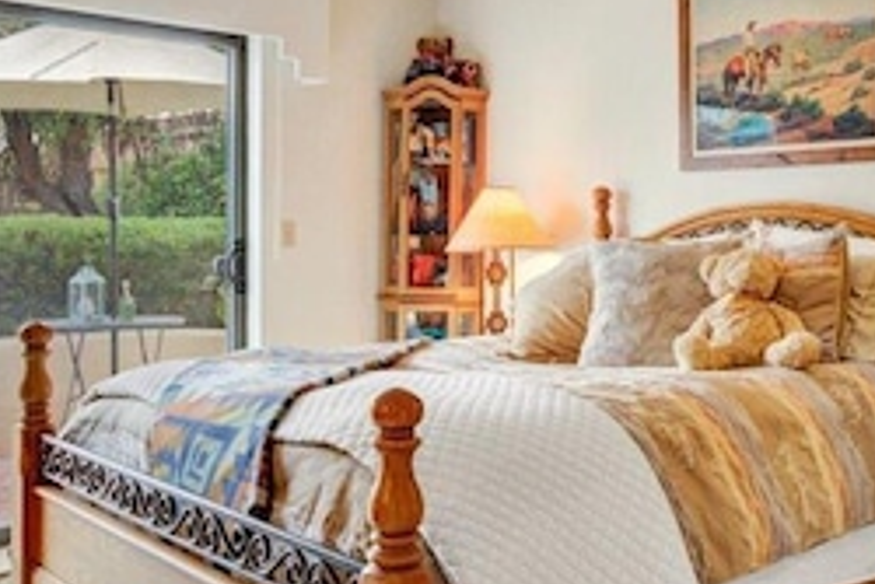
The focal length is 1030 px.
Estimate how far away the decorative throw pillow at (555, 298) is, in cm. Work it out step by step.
Endpoints: (570, 250), (547, 364)
Real size ≈ 37.3 cm
Size in pixels = √((570 − 547)² + (364 − 250)²) = 116 px
Depth = focal length × real size / size in pixels = 1030 × 37.3 / 116 = 331.2 cm
